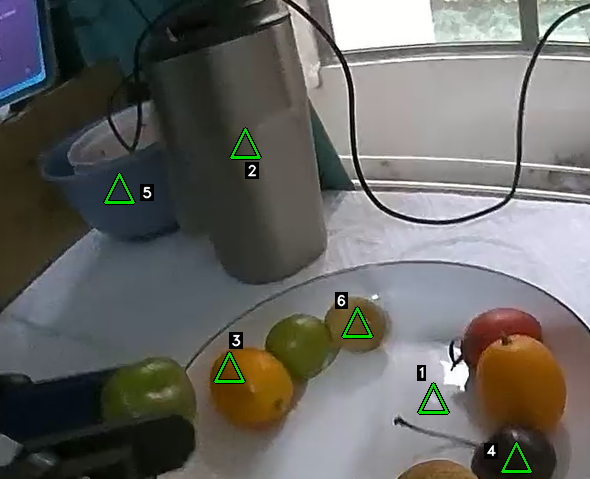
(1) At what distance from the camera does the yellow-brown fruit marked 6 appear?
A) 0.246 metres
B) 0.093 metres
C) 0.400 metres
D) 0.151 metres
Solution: A)
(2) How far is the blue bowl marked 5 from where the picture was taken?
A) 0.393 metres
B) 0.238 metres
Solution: A)
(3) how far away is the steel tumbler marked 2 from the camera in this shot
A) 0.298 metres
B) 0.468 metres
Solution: A)
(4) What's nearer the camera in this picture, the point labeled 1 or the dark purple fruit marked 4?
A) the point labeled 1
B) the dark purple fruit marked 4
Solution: B)
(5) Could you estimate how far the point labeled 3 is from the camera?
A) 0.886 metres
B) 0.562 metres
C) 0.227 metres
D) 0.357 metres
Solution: C)
